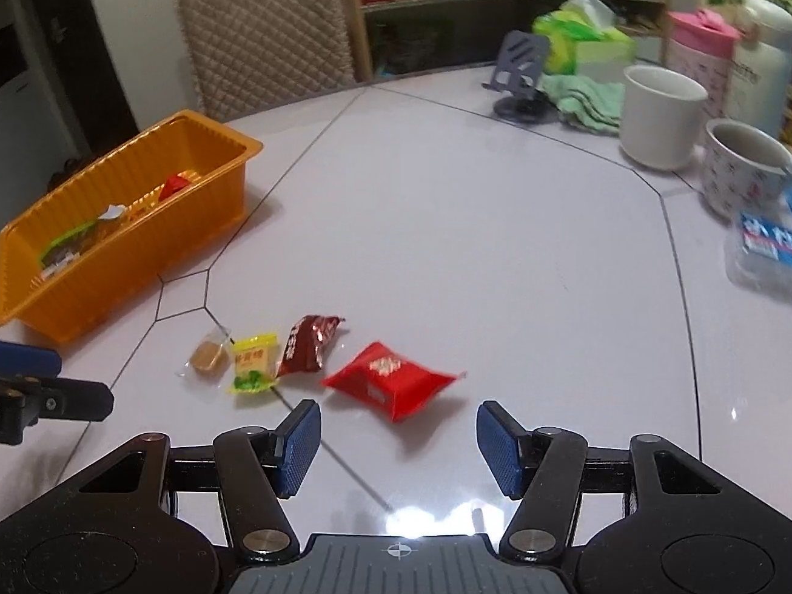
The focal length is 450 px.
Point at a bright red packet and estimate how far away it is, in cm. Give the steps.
Location: (391, 380)
Edge pixels: (378, 411), (400, 355)
Size in the image = √((400 - 378)² + (411 - 355)²) = 60 px
Real size ≈ 3.2 cm
Depth = focal length × real size / size in the image = 450 × 3.2 / 60 = 24.0 cm
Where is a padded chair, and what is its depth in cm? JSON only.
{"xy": [273, 34], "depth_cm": 99.6}
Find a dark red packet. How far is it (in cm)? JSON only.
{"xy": [309, 346], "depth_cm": 26.9}
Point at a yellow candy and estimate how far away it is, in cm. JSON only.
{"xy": [255, 364], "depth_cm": 26.6}
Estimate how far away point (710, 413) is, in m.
0.21
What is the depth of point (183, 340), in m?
0.31
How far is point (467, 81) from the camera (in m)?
0.58
